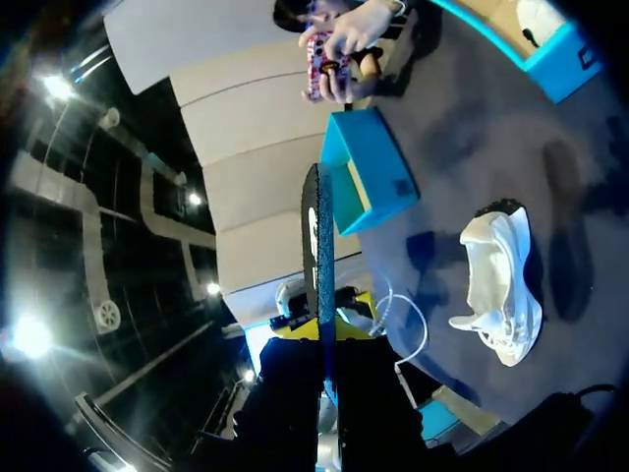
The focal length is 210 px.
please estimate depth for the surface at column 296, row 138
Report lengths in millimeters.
roughly 2168 millimeters
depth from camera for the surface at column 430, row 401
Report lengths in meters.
roughly 1.922 meters
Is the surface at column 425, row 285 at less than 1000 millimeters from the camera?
yes
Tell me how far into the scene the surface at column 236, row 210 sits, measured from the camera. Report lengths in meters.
roughly 2.102 meters
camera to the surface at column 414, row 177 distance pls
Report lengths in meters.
roughly 0.472 meters
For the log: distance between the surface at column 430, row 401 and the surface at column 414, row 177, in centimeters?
roughly 298.8 centimeters
